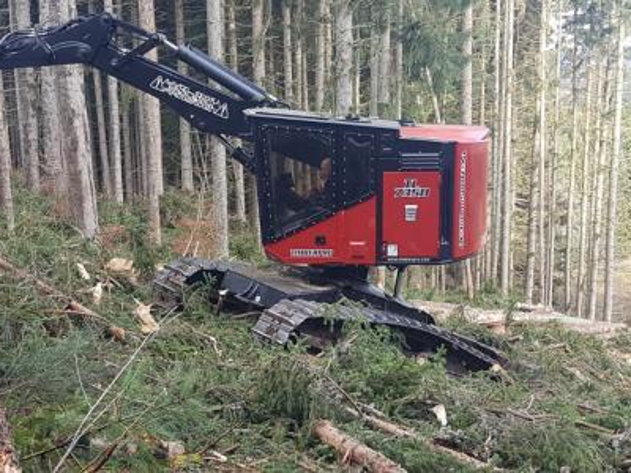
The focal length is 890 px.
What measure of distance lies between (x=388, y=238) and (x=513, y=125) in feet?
60.6

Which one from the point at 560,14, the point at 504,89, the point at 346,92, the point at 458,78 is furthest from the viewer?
the point at 560,14

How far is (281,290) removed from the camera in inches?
331

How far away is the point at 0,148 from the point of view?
615 inches

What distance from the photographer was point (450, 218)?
27.8ft

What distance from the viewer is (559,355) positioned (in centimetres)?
993

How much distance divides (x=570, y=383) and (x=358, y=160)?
2.95 metres

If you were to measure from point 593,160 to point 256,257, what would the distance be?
1767 cm

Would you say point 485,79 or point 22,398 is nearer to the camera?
point 22,398

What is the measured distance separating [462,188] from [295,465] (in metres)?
4.08

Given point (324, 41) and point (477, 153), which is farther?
point (324, 41)

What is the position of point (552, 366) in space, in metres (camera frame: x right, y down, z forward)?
(2.40, 1.32, 9.20)

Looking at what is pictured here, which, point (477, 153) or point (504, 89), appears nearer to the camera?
point (477, 153)

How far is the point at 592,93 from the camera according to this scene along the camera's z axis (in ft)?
97.3

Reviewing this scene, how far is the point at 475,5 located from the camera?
18600 mm

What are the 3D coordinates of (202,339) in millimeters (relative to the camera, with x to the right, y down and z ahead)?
(-964, 883, 7564)

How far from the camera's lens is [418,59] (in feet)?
57.8

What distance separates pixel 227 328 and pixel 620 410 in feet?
11.1

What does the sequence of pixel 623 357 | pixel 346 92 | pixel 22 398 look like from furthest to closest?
pixel 346 92 → pixel 623 357 → pixel 22 398

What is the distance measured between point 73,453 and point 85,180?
9.01 metres

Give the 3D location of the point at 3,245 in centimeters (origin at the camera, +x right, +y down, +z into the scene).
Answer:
(-315, 9, 883)

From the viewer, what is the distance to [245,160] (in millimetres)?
8833

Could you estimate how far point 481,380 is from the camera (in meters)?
7.47
